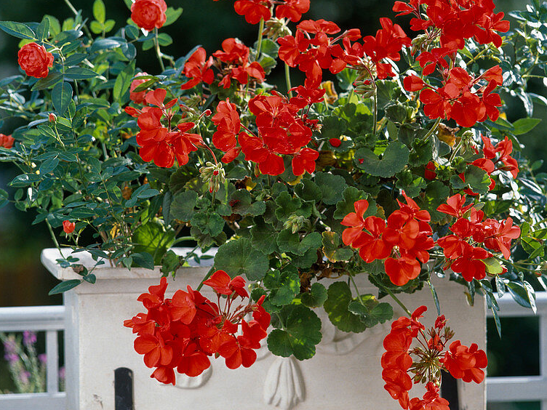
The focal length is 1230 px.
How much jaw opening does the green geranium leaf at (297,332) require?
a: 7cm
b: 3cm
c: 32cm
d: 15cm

a

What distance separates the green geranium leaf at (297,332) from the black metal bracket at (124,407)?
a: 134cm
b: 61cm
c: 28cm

c

